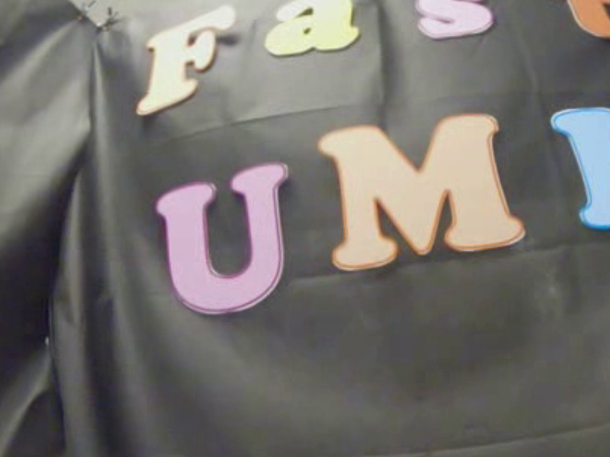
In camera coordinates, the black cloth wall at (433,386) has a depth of 0.73 meters.
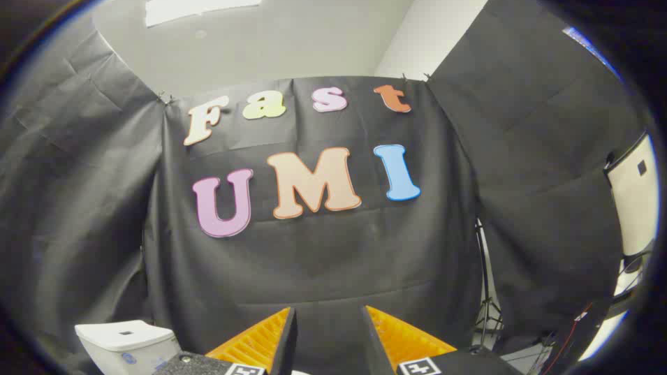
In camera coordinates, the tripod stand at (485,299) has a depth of 0.80 meters.
